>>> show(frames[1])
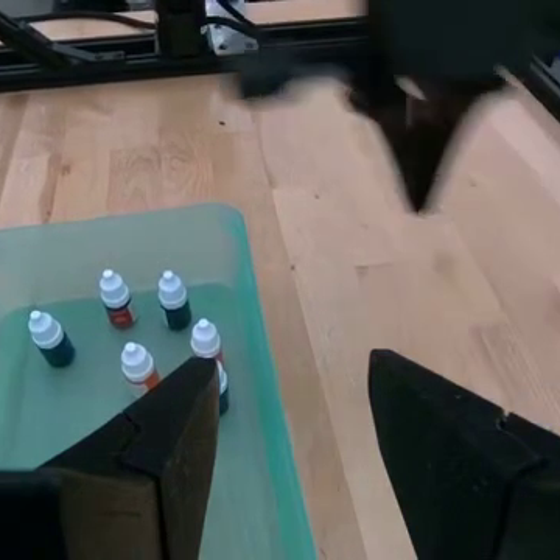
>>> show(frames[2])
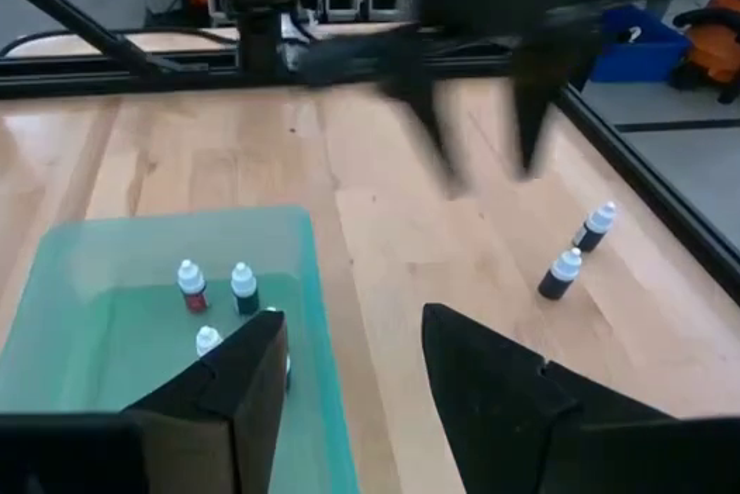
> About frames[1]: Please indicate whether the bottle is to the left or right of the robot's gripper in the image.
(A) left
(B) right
(A) left
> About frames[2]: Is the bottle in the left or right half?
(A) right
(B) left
(A) right
